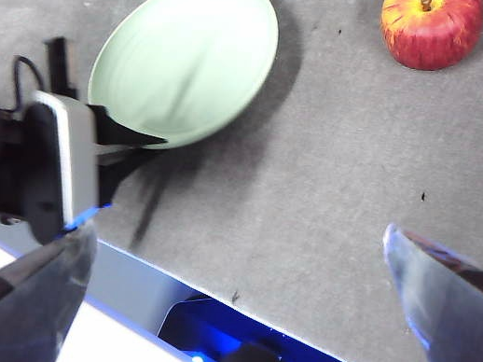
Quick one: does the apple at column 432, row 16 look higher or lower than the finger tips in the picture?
higher
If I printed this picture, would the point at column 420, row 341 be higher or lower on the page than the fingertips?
lower
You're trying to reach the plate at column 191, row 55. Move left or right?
left
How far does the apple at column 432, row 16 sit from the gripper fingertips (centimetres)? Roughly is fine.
23 centimetres
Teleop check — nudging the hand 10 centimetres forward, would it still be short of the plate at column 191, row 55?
yes
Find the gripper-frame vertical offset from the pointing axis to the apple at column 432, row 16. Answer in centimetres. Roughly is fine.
6 centimetres up
